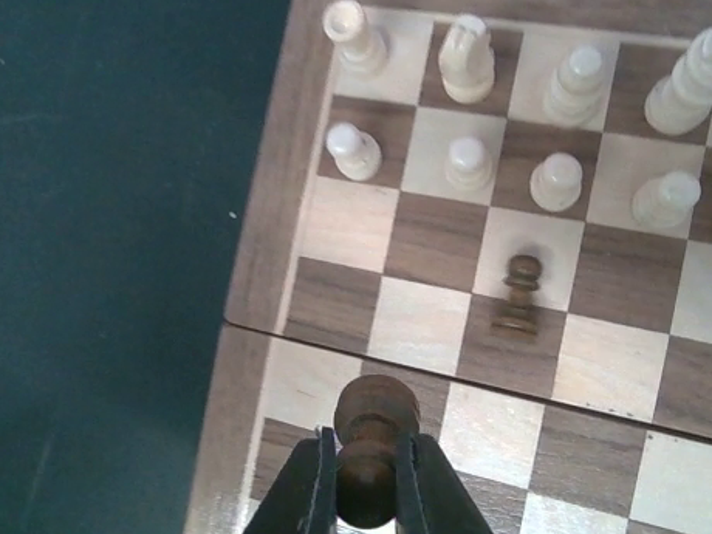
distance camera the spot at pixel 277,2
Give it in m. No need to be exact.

Approx. 0.25 m.

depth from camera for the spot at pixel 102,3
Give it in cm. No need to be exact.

Approx. 27 cm.

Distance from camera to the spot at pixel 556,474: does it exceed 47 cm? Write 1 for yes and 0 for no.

0

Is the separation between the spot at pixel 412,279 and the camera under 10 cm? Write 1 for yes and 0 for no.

0

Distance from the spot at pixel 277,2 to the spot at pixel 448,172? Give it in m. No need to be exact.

Approx. 0.11 m.

